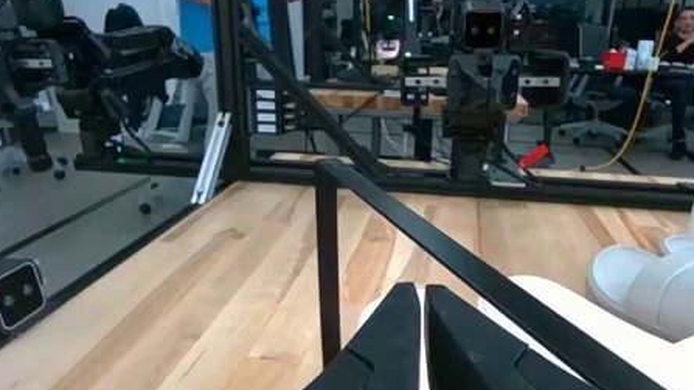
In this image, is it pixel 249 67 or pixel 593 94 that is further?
pixel 593 94

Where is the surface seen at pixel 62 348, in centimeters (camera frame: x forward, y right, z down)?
(39.8, -21.7, 11.8)

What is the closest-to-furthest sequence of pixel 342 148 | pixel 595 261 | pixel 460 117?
pixel 595 261 → pixel 460 117 → pixel 342 148

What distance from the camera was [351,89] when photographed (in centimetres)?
189.4

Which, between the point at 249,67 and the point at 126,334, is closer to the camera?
the point at 126,334

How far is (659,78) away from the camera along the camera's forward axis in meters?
4.26

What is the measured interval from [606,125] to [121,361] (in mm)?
5277

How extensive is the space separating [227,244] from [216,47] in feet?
1.04

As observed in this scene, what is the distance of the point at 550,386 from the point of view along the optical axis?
0.06m

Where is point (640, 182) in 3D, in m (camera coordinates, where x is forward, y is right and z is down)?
(0.759, 0.458, -0.020)

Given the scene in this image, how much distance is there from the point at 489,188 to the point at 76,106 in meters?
0.65

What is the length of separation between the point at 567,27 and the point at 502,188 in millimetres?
4173

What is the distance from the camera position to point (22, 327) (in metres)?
0.41

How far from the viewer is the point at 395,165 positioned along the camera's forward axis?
2.860ft

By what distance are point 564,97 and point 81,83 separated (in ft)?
2.36

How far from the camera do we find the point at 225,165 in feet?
2.61

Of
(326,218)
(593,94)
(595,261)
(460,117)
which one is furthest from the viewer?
(593,94)

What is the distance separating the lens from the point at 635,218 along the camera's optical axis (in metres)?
0.67

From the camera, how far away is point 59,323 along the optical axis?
431 millimetres

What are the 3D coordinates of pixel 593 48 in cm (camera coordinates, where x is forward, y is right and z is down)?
(428.3, 214.0, -126.4)

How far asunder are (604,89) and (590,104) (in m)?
0.20

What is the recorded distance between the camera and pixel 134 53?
2.895 ft
